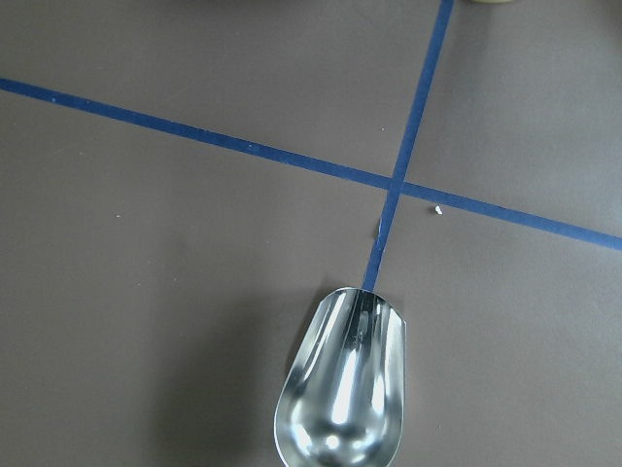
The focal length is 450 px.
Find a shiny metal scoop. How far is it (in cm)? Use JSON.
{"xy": [340, 409], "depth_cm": 34.9}
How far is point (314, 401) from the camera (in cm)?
34.8
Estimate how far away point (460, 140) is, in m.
0.363
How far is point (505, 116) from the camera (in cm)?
36.1
